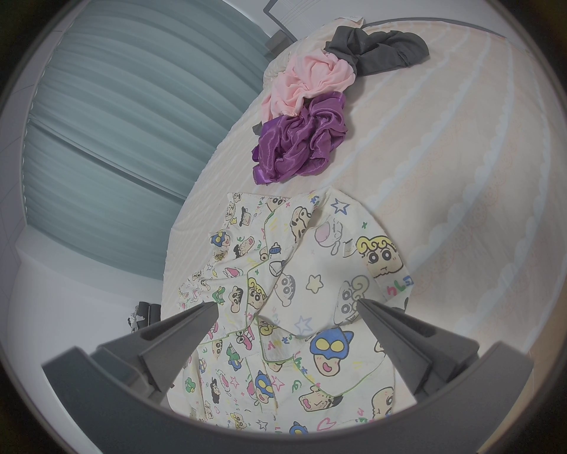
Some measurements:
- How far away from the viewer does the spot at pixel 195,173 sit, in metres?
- Looks like 1.320 metres.
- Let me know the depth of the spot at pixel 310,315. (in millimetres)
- Depth: 164 millimetres.
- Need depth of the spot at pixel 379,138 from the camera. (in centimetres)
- Maybe 17.8 centimetres.
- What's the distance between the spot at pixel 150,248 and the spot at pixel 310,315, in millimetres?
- They're about 2236 millimetres apart.
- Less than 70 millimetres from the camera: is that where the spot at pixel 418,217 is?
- no
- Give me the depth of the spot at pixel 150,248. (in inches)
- Depth: 62.0 inches.
